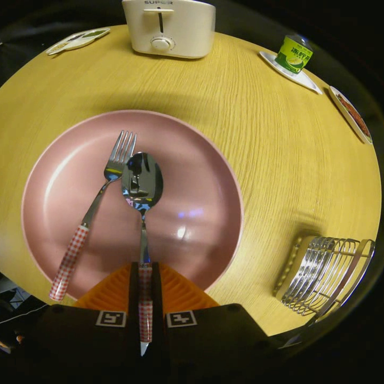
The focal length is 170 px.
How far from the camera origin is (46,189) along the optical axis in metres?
0.129

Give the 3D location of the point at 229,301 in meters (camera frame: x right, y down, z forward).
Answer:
(0.048, 0.128, 0.147)

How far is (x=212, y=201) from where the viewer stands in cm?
15.9

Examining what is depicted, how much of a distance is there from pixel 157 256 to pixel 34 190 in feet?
0.458

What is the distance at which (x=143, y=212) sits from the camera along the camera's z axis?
141 mm

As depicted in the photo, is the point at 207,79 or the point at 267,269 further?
the point at 207,79

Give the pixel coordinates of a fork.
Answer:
(96, 205)

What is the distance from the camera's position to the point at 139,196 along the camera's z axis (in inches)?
5.61

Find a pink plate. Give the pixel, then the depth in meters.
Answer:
(208, 180), 0.161 meters

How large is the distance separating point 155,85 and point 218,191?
17.6cm

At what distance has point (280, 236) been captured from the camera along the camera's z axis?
16.9cm

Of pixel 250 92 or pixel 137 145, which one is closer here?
pixel 137 145

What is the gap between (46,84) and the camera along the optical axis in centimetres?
16.7

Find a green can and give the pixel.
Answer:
(294, 53)

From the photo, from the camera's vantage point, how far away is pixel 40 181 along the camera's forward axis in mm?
121

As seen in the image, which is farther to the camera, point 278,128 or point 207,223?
point 278,128

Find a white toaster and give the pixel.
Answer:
(169,27)

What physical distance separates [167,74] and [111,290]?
0.290 metres

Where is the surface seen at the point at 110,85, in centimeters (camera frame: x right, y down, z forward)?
(-9.9, -17.4, 18.0)

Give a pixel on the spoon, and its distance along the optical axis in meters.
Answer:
(142, 184), 0.145 meters

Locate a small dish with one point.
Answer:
[352, 114]

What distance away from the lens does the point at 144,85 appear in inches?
7.35

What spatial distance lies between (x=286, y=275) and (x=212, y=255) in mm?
105
